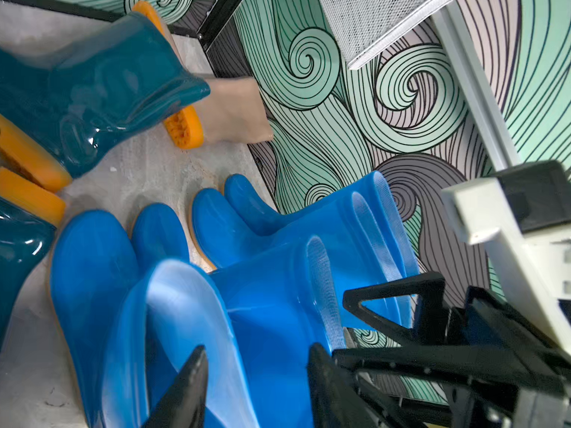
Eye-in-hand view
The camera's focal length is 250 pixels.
1. How far is the back teal boot near (58, 106) displaced vertically from the end effector's aim, in the end effector frame? No need to be exact. Tell me briefly.
I'd say 57 millimeters up.
2. In this picture, the blue boot near (341, 222) is left of the gripper or right? Tell me briefly.
Confirmed: right.
3. Would the back teal boot near (58, 106) remain out ahead of the end effector after it moves 300 millimeters forward? (Y/N)
N
